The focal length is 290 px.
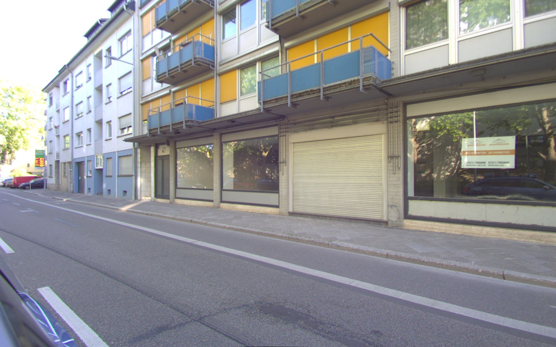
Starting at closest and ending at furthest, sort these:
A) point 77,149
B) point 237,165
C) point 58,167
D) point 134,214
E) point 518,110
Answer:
1. point 518,110
2. point 134,214
3. point 237,165
4. point 77,149
5. point 58,167

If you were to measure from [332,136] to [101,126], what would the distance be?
23.3m

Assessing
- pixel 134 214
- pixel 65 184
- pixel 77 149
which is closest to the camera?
pixel 134 214

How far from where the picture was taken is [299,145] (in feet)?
33.3

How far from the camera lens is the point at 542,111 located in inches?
277

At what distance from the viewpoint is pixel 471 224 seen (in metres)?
6.81

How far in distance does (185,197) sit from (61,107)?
26.9 metres

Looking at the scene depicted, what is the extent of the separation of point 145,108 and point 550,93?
18.7 m

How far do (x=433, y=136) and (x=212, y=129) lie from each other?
31.3 feet

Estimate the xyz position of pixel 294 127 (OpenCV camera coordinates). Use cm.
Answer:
(75, -155, 1032)

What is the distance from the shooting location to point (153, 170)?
1722 centimetres

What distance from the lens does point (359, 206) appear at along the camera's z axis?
8.69 metres

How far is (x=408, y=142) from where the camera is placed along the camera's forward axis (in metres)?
7.80

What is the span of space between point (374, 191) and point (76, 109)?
30.9 metres

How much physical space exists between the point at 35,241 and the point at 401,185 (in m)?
9.41

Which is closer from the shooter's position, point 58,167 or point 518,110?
point 518,110

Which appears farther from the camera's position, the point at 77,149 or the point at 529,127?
the point at 77,149

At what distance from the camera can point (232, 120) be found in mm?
11070

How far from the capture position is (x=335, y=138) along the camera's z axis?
9233 mm

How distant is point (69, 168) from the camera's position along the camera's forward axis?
30478mm

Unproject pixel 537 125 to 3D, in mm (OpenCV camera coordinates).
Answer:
(8200, -1419, 8971)

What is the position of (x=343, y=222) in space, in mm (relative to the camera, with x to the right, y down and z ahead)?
(2155, 1499, 8976)

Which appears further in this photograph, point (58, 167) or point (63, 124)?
point (58, 167)
